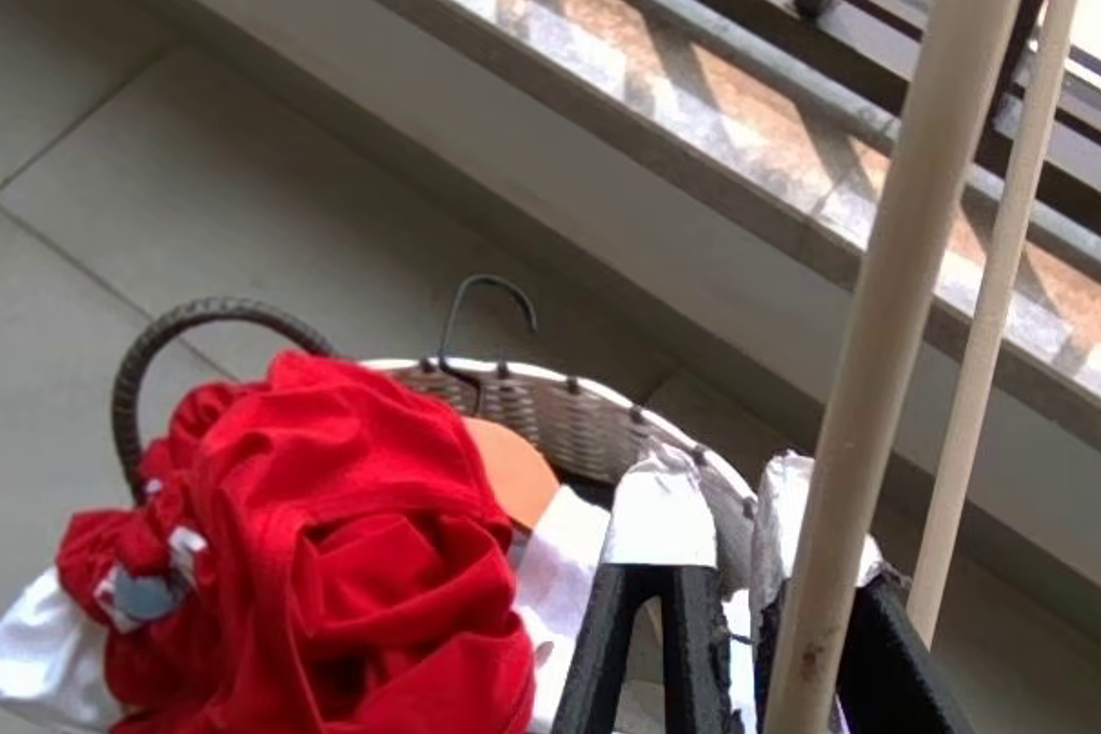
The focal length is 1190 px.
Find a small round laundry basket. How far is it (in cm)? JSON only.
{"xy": [564, 411], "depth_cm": 63.8}
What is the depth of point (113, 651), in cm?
53.7
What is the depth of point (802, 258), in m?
0.778
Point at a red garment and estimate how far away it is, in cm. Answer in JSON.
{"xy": [322, 689], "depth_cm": 50.9}
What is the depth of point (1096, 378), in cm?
70.6
